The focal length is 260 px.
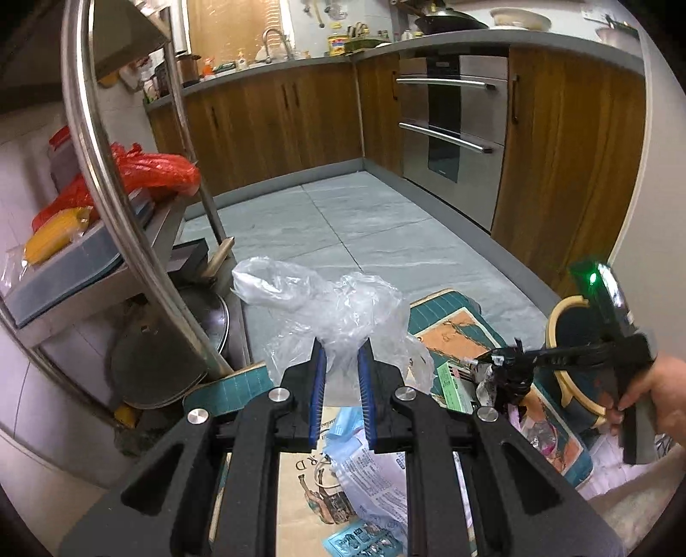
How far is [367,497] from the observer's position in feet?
0.634

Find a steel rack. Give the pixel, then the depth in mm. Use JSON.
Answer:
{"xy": [129, 240], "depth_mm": 204}

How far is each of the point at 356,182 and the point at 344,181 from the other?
0.081 m

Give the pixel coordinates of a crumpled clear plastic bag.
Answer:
[330,300]

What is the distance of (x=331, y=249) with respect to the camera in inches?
40.33

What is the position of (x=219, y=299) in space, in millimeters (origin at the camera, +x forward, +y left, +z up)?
(541, 265, -39)

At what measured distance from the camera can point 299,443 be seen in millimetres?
62

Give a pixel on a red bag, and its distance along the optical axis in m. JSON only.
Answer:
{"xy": [146, 172], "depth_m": 0.302}

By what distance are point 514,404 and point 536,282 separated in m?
0.599

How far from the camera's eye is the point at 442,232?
1.037 meters

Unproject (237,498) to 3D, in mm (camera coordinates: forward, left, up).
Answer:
(38, 21, -45)

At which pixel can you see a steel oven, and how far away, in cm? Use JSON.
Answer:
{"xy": [450, 124], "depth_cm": 77.6}

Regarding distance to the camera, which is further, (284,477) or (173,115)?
(173,115)

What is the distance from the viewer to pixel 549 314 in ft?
2.065

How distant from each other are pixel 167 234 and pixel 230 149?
49.47 inches

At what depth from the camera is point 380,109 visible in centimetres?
117.6

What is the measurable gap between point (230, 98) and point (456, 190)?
1.248 meters

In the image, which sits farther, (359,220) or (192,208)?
(192,208)

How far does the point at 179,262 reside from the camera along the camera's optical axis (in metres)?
0.614

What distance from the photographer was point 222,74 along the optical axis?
51.90 inches

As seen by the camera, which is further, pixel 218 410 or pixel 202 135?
pixel 202 135
